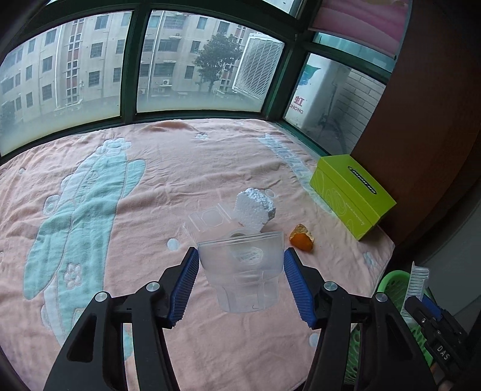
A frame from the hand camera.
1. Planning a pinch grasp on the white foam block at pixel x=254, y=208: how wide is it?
6.4cm
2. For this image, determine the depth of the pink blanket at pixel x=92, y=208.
24.9cm
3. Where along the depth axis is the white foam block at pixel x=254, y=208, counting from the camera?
28.5cm
